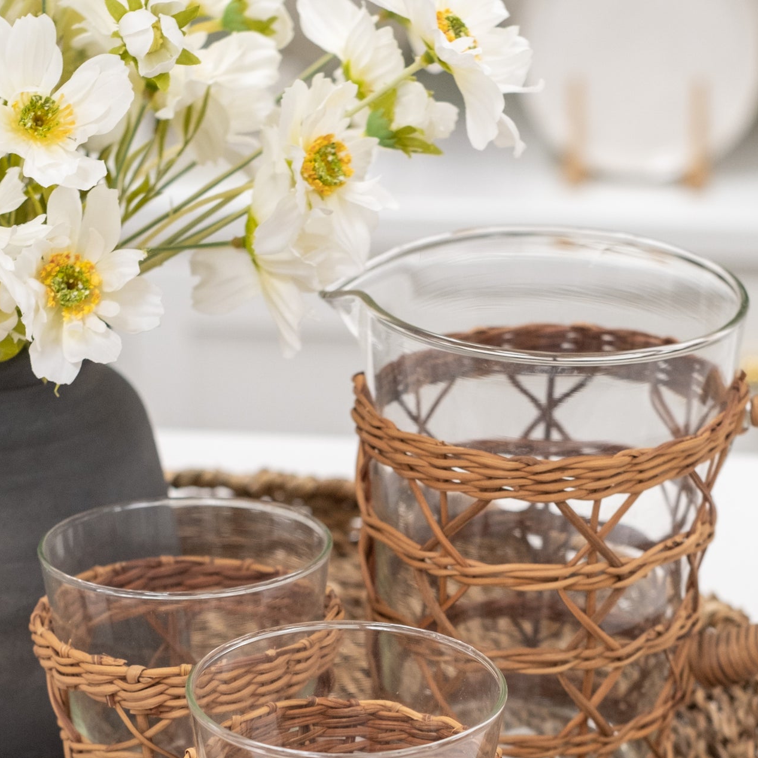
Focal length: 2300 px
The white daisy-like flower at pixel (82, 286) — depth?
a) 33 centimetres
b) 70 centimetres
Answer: b
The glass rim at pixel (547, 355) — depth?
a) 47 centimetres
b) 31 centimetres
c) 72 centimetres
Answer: c
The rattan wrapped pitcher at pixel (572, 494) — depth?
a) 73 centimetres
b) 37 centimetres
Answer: a
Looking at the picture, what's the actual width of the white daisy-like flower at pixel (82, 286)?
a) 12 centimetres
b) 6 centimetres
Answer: b
